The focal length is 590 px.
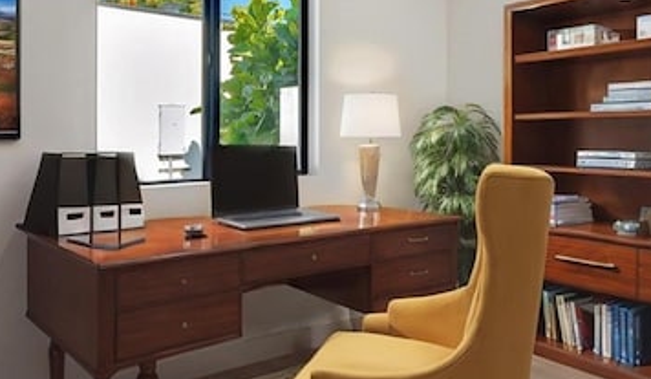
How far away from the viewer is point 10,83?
7.31ft

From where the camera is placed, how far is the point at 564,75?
3.55 metres

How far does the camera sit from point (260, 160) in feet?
8.87

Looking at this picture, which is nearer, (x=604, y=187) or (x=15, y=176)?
(x=15, y=176)

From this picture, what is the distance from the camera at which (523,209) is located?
4.94 ft

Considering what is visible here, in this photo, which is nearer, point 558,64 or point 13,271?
point 13,271

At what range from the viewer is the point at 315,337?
11.1 feet

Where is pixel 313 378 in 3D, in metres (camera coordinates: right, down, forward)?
(-0.04, 0.48, 1.55)

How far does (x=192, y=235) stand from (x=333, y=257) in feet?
1.94

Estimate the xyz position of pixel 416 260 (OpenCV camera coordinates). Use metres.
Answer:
(0.41, 0.32, 2.76)

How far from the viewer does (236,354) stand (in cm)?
304

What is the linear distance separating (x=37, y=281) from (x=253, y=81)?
5.12 feet

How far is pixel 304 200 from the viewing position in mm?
3322

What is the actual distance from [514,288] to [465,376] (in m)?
0.25

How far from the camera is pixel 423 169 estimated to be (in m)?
3.71

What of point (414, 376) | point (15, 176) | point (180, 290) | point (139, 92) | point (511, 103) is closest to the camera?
point (414, 376)

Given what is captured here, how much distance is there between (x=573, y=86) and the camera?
352 centimetres

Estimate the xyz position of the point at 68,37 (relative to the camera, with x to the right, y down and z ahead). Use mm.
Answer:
(-1096, -647, 2391)

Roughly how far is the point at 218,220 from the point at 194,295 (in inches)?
23.8

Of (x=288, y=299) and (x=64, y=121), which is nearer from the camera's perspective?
(x=64, y=121)

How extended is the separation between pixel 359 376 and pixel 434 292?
1.36 meters

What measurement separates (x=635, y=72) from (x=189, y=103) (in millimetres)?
2380

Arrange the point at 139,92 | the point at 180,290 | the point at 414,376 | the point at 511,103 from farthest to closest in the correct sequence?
the point at 511,103 > the point at 139,92 > the point at 180,290 > the point at 414,376
